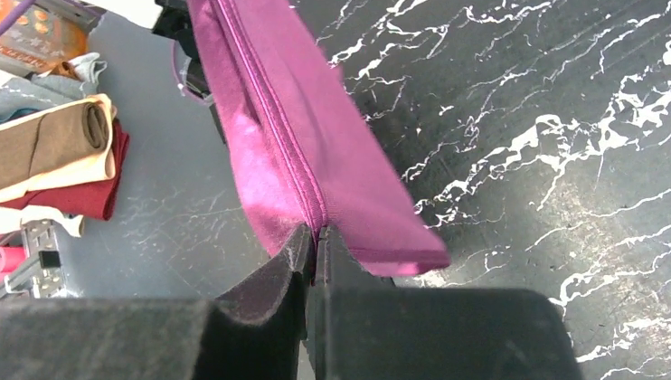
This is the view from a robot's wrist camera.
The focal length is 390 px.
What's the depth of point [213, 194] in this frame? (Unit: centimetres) about 52.8 cm
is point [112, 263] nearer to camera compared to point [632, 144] no
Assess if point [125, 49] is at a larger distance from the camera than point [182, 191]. yes
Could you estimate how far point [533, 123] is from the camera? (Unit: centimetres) about 37.4 cm
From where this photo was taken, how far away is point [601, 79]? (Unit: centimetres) about 35.4 cm
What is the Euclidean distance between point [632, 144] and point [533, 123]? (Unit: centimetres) about 8.2 cm
